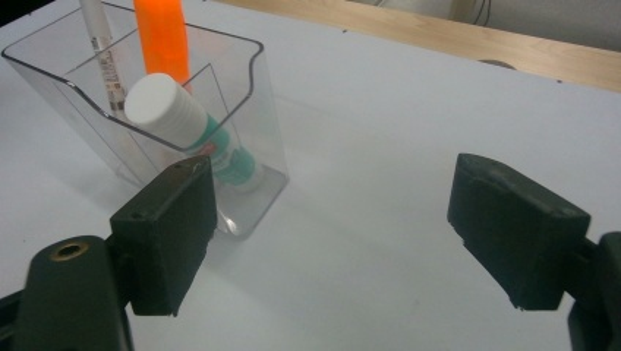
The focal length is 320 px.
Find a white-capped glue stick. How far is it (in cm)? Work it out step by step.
Location: (192, 123)
Edge pixels: (135, 85), (249, 189)
Span in pixels = √((249 − 135)² + (189 − 85)²) = 154 px
Real span ≈ 7.6 cm
Distance from the camera = focal length × real span ÷ span in pixels = 320 × 7.6 ÷ 154 = 15.8 cm
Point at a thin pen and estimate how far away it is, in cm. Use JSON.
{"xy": [100, 50], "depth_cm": 19.1}
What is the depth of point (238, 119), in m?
0.146
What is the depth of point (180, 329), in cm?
16.9
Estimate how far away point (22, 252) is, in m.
0.204
